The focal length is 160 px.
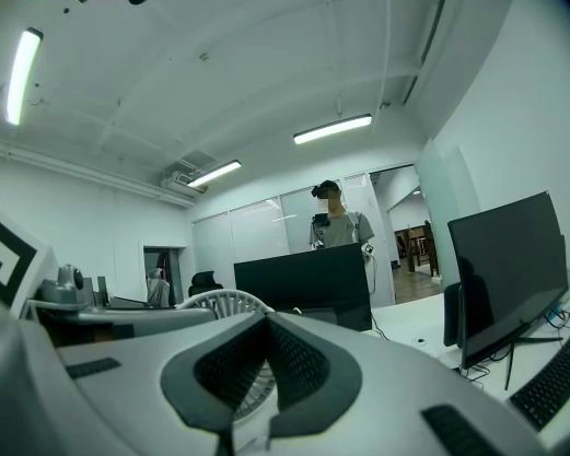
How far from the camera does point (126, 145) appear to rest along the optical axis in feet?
6.892

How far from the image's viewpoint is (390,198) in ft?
9.490

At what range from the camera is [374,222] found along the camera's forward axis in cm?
255.1

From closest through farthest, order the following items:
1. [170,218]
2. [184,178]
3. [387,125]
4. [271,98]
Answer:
1. [271,98]
2. [387,125]
3. [184,178]
4. [170,218]

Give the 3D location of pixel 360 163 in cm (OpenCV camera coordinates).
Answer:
(134.5, -114.1, 273.1)

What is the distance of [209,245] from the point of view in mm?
3507

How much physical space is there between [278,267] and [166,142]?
3423 mm

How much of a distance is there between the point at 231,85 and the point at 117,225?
3094 millimetres

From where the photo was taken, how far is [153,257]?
3.213 m

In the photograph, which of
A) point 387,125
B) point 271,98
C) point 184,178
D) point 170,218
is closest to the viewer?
point 271,98

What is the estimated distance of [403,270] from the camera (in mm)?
3763

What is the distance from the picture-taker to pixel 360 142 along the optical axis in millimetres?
2758

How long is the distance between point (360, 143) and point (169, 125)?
342.1 centimetres

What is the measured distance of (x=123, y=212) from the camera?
2.321m

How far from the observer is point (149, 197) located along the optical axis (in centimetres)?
292.5

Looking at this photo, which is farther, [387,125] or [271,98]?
[387,125]

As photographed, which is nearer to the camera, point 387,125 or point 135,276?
point 135,276

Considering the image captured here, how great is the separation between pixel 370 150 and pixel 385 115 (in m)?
0.895

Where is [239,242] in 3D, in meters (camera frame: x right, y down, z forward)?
(-0.936, 0.289, 3.274)

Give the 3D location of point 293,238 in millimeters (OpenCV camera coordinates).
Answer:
(157, 193, 2924)

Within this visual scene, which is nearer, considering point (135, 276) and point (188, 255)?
point (135, 276)

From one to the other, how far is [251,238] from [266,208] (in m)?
0.674

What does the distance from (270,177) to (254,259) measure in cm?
165.2
